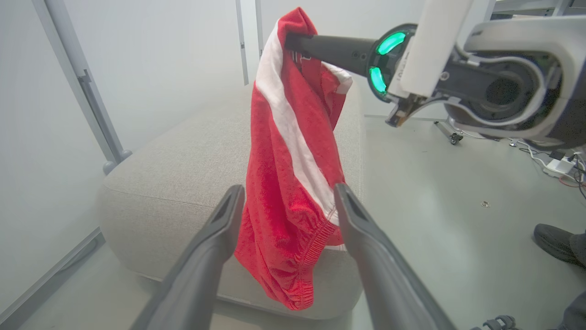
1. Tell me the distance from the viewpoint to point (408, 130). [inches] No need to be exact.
In camera coordinates, point (408, 130) has a depth of 57 in.
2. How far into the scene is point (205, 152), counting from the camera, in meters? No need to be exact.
From the viewpoint of this photo, point (205, 152) is 0.46 m away.
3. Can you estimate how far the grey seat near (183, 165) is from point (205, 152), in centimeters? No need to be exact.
The Euclidean distance from point (205, 152) to the grey seat near (183, 165) measures 5 cm.
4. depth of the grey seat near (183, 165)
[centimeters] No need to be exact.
The camera is separated from the grey seat near (183, 165) by 43 cm.
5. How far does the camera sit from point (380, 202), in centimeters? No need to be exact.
Point (380, 202) sits 89 cm from the camera.
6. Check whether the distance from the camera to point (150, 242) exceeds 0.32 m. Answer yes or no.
Yes
